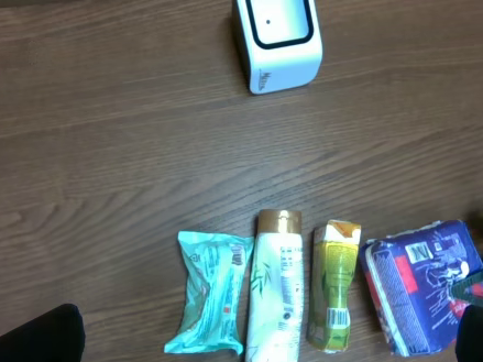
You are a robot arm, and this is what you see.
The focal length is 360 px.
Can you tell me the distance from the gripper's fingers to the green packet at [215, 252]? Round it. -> Looks like 29 cm.
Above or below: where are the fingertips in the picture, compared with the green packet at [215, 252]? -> In the picture, the fingertips are below the green packet at [215, 252].
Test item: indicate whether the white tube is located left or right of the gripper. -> Going by the photo, right.
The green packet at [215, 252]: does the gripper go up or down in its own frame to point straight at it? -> Move down.
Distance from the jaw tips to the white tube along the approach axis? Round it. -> 22 cm forward.
